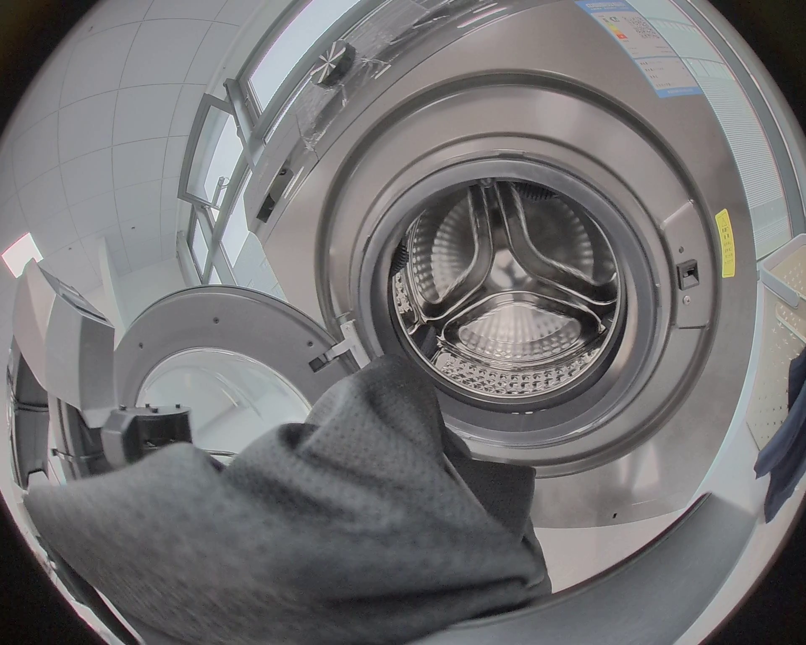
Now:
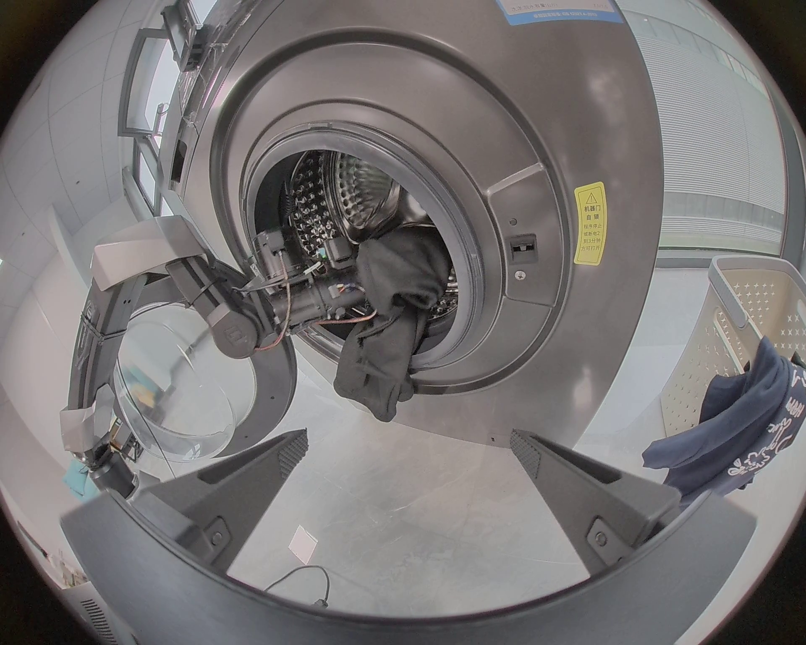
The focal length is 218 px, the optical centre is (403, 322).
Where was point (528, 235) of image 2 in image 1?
[691, 260]
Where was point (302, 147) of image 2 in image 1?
[482, 174]
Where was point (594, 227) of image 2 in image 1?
[728, 245]
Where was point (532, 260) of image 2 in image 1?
[695, 283]
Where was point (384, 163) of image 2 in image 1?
[583, 195]
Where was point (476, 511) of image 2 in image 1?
out of view
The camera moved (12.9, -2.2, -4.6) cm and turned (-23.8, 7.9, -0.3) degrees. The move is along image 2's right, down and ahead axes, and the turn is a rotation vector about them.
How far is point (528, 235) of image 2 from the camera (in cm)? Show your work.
Same point in image 1: (691, 260)
Lens distortion: too large to triangulate
Depth by eye ≈ 13.1 cm
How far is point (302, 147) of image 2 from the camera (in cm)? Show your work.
Same point in image 1: (482, 174)
Lens distortion: too large to triangulate
Depth by eye ≈ 13.9 cm
